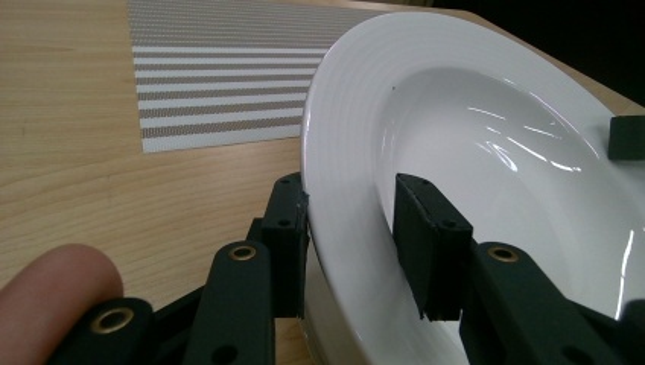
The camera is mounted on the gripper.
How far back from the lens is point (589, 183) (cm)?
Approx. 17.9 centimeters
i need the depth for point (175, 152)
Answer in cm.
Approx. 21.1 centimeters
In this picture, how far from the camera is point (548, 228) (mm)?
Approx. 174 millimeters
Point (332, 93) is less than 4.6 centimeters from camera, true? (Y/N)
N
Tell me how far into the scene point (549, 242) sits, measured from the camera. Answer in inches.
Approx. 6.7 inches
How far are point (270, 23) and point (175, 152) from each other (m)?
Approx. 0.262 meters
